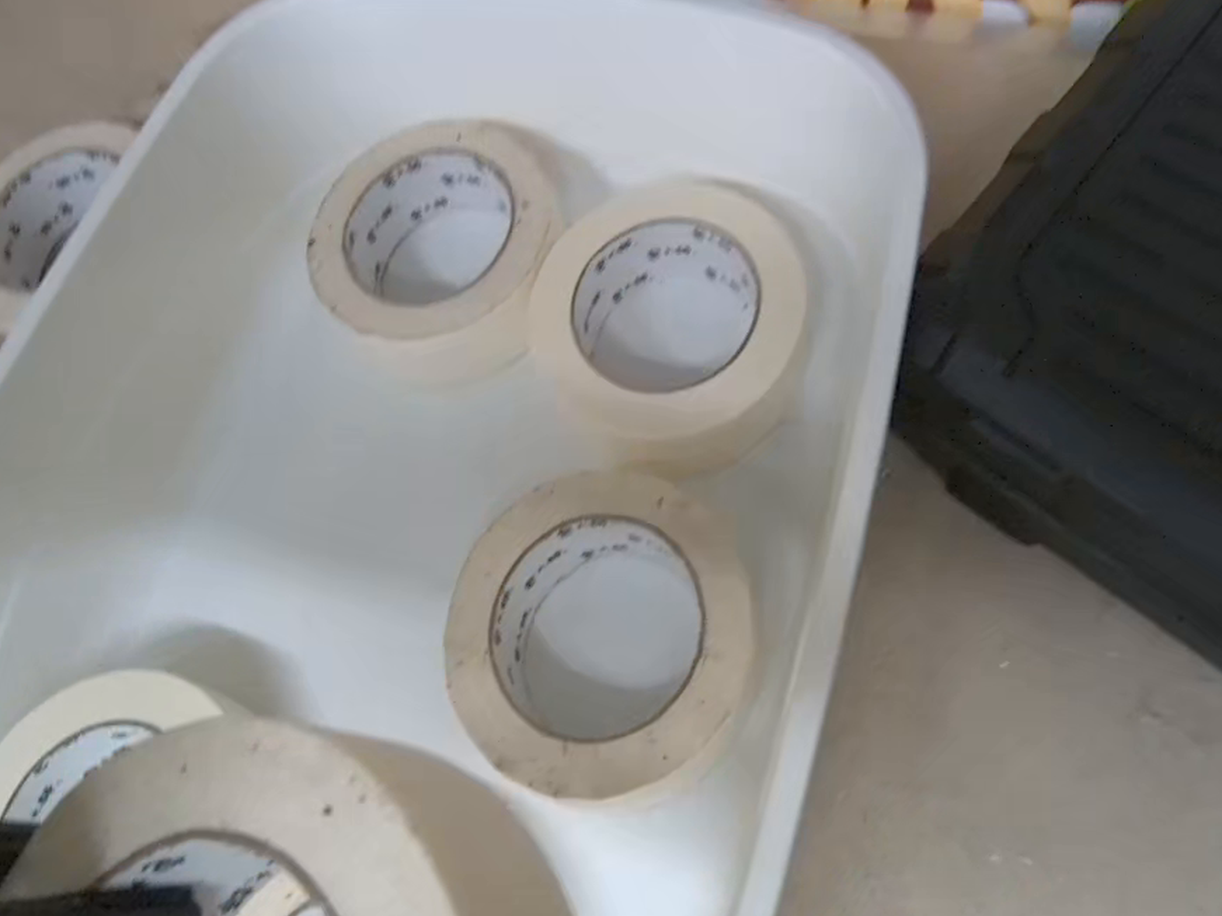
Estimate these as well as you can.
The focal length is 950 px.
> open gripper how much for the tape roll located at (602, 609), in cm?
11.4
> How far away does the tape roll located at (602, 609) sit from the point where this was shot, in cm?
38.7
